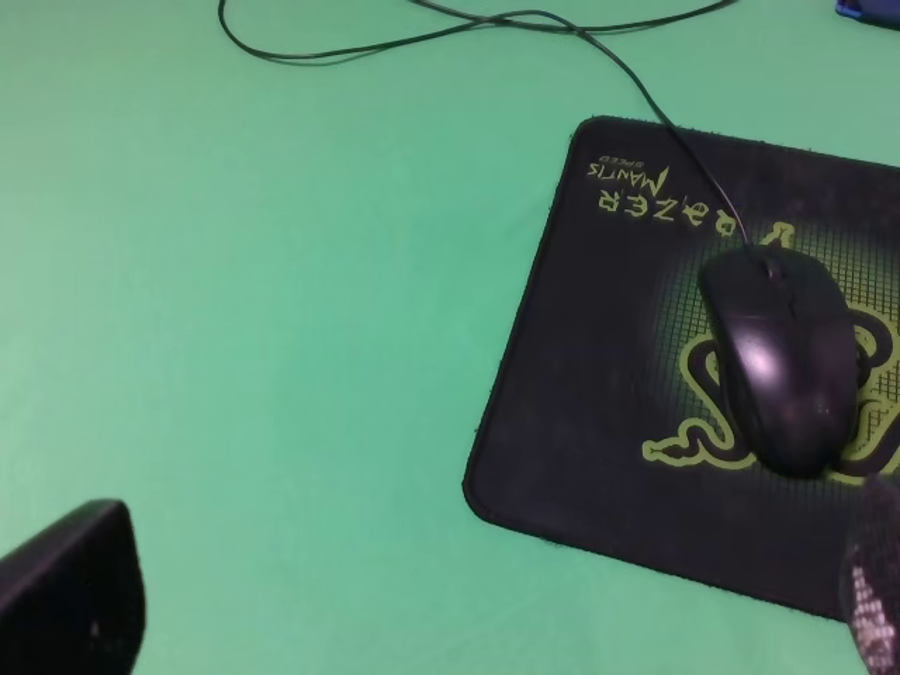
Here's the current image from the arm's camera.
(1) how much distance between gripper fingers and the black mouse
a) 62 millimeters b) 29 millimeters c) 133 millimeters d) 287 millimeters
Solution: d
